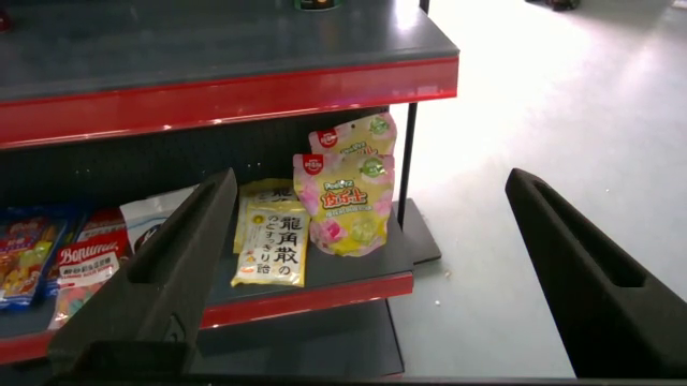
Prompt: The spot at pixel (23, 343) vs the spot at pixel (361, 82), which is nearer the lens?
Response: spot at pixel (361, 82)

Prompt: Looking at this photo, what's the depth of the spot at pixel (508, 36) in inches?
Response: 92.7

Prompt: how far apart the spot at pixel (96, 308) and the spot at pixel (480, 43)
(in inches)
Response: 103.6

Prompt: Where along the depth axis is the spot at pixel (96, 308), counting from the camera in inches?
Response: 2.8

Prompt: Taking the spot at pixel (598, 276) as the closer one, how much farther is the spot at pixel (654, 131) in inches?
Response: 64.7

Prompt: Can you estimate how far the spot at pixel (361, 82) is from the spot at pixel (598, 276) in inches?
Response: 11.5

